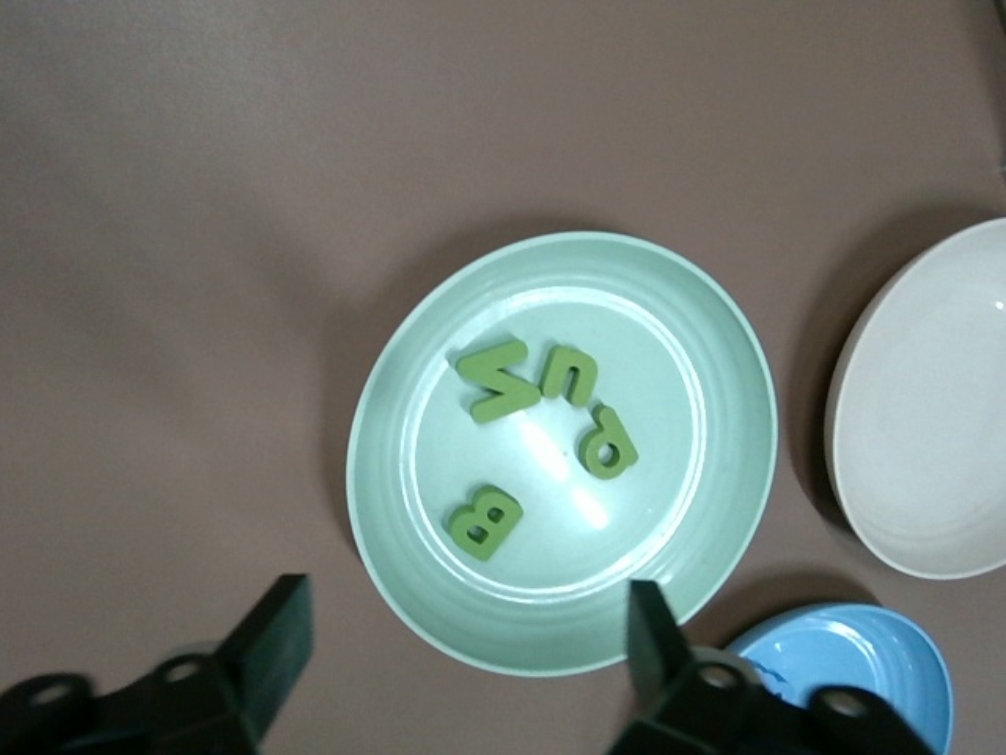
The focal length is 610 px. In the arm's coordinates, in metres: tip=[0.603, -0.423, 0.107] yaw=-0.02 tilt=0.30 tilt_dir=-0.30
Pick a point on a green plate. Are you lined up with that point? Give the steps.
Green plate: at (376, 474)
Where the gripper would land: (415, 491)
Gap right in the image ≈ -0.017 m
Gap up in the image ≈ 0.012 m
Image right, in the arm's axes = (cos(yaw), sin(yaw)) = (cos(-0.02), sin(-0.02)) = (1.000, -0.020)
Image up, in the arm's axes = (-sin(yaw), cos(yaw)) = (0.020, 1.000)
Move = gap right × image right + gap up × image up = -0.017 × (1.000, -0.020) + 0.012 × (0.020, 1.000) = (-0.017, 0.012) m
Target = tip + move = (0.603, -0.423) + (-0.017, 0.012) = (0.586, -0.411) m
Length of the move = √((-0.017)² + 0.012²) = 0.021 m
Lined up (within 0.02 m)? 0.021 ≥ 0.02, so no
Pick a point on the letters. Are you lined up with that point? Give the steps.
Letters: at (488, 524)
Where the gripper would land: (415, 491)
Gap right in the image ≈ 0.030 m
Gap up in the image ≈ -0.018 m
Image right, in the arm's axes = (cos(yaw), sin(yaw)) = (cos(-0.02), sin(-0.02)) = (1.000, -0.020)
Image up, in the arm's axes = (-sin(yaw), cos(yaw)) = (0.020, 1.000)
Move = gap right × image right + gap up × image up = 0.030 × (1.000, -0.020) + (-0.018) × (0.020, 1.000) = (0.030, -0.019) m
Target = tip + move = (0.603, -0.423) + (0.030, -0.019) = (0.633, -0.442) m
Length of the move = √(0.030² + (-0.019)²) = 0.036 m
Lined up (within 0.02 m)? 0.036 ≥ 0.02, so no
